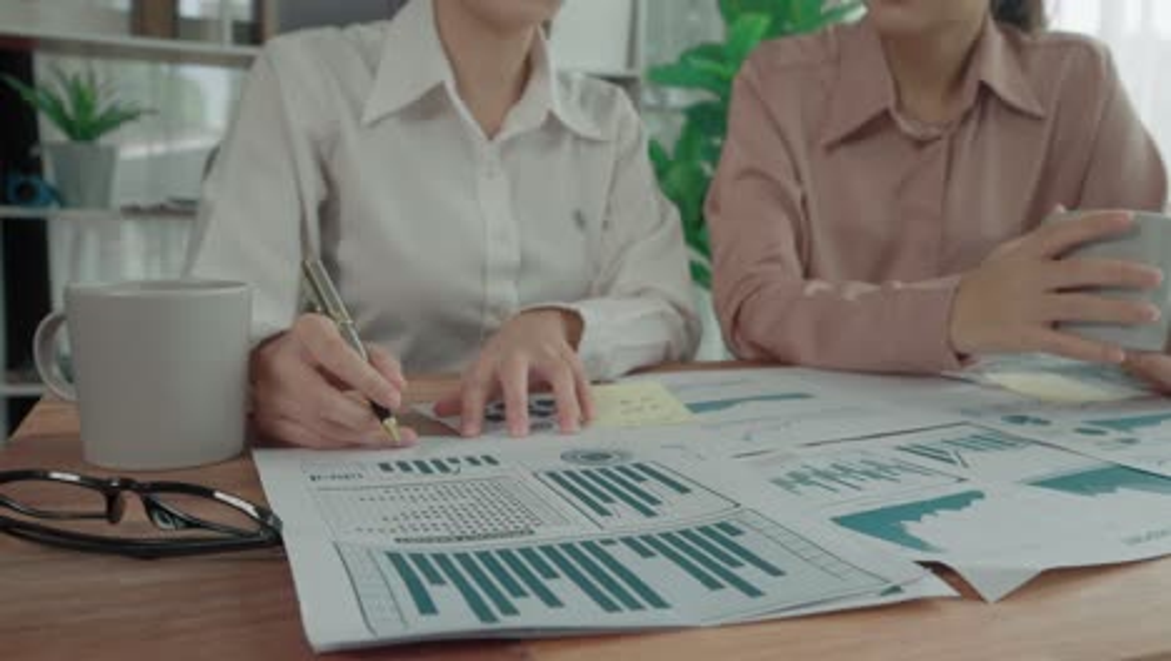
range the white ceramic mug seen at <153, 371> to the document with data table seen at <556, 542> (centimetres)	23.8
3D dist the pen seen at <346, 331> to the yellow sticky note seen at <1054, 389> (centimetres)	45.4
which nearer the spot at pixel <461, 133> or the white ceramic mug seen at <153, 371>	white ceramic mug seen at <153, 371>
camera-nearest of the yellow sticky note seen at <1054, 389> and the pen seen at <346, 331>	pen
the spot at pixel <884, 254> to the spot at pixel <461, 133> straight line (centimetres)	36.6
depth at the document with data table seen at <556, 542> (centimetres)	64.8
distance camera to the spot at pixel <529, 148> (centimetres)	121.3
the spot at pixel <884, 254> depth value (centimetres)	126.1
